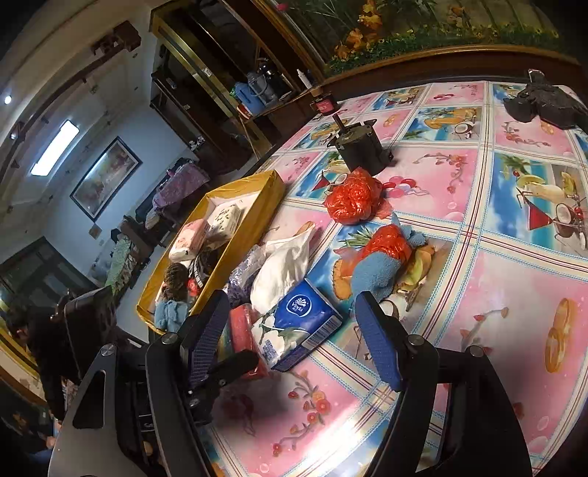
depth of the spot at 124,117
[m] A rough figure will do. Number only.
3.53
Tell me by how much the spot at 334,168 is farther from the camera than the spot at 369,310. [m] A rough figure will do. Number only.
0.25
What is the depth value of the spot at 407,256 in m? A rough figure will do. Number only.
0.16
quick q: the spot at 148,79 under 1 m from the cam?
No
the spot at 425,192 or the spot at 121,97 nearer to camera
spot at 425,192
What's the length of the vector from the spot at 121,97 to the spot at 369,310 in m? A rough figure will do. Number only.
5.30
